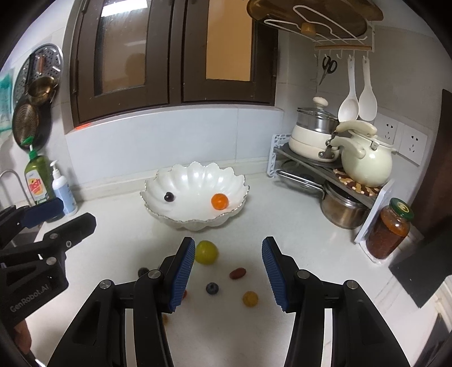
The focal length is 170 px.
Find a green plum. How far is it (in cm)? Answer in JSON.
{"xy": [207, 252], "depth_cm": 30.9}
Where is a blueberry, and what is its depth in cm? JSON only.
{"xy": [212, 288], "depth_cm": 27.2}
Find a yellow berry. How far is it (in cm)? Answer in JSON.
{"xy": [250, 298], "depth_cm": 25.0}
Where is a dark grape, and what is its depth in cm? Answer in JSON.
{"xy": [169, 196], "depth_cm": 47.5}
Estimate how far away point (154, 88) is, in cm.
45.5
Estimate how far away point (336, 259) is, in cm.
33.1
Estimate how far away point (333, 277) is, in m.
0.291
